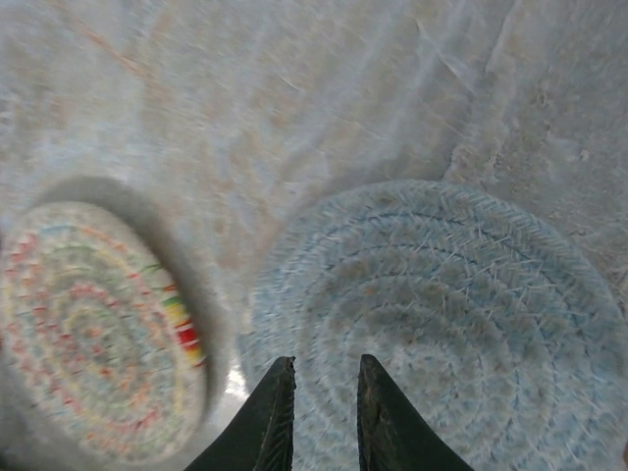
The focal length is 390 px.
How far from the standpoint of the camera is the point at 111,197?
0.445 feet

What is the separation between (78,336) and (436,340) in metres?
0.134

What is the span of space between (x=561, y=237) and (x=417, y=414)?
2.19 inches

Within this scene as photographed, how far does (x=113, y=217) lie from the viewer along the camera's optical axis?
129 mm

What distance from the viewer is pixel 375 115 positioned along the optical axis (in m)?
0.098

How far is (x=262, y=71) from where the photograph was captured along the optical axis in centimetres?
10.6

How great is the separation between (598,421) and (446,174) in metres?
0.069

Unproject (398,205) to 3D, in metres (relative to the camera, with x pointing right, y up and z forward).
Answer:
(0.021, 0.008, 0.098)

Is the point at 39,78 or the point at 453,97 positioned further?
the point at 39,78

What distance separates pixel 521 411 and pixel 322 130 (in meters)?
0.089

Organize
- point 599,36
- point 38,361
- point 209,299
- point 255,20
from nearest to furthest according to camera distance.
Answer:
point 599,36, point 255,20, point 209,299, point 38,361

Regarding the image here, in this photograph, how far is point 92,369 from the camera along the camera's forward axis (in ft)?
0.494

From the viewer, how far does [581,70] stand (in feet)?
0.268

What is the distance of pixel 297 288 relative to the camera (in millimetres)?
113

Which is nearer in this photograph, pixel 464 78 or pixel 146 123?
pixel 464 78

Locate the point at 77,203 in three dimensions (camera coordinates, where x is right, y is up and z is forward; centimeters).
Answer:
(-8.4, 1.1, 13.2)

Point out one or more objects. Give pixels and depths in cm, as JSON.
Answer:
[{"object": "blue-grey coaster", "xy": [432, 324], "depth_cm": 10.0}]

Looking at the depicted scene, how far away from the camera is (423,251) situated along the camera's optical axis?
9.8 centimetres
